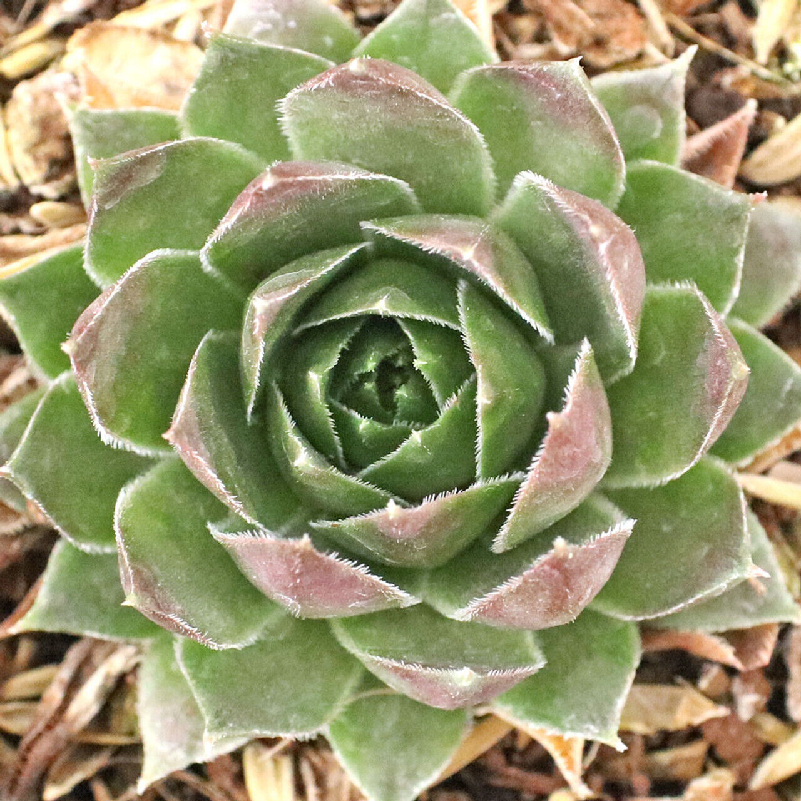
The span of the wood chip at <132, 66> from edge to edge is 0.9 centimeters.
